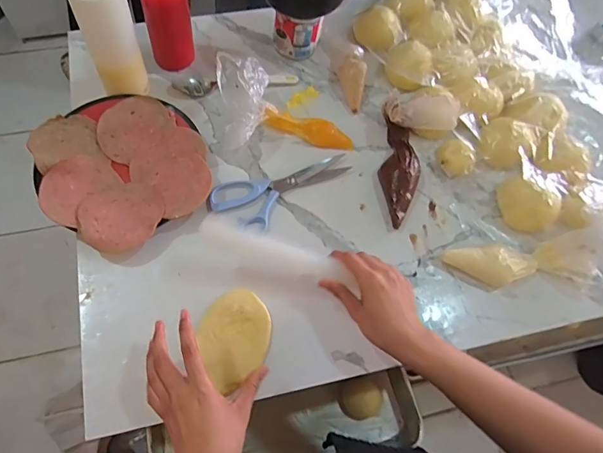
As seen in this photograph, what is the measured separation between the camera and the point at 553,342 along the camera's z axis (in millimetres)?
770

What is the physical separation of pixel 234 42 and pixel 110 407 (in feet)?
1.821

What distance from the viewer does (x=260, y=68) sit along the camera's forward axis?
1.873ft

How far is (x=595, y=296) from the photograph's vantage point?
22.97 inches

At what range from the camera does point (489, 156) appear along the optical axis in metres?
0.619

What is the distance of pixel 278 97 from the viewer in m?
0.649

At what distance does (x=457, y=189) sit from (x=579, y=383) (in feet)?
3.841

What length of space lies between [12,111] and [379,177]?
1.564 m

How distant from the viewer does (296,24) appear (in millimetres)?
621

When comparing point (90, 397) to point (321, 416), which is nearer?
point (90, 397)

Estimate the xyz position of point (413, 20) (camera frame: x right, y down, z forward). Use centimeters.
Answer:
(17.6, -32.8, 68.9)

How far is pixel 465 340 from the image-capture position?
0.544 meters

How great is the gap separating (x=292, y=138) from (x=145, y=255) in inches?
10.20

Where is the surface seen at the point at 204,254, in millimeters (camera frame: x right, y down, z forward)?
(-123, 35, 529)

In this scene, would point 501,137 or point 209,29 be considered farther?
point 209,29

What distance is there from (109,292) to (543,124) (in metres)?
0.634

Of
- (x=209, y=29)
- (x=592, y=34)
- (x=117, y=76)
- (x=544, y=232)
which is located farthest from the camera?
(x=592, y=34)

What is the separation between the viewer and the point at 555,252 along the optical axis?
1.917ft

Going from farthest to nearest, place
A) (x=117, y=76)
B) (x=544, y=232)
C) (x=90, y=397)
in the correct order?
1. (x=544, y=232)
2. (x=117, y=76)
3. (x=90, y=397)

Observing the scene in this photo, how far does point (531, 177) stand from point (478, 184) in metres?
0.065

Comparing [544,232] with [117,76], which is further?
[544,232]

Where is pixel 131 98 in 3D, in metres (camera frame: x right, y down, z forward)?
(-0.241, -0.181, 0.577)

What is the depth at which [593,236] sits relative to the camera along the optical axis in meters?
0.559
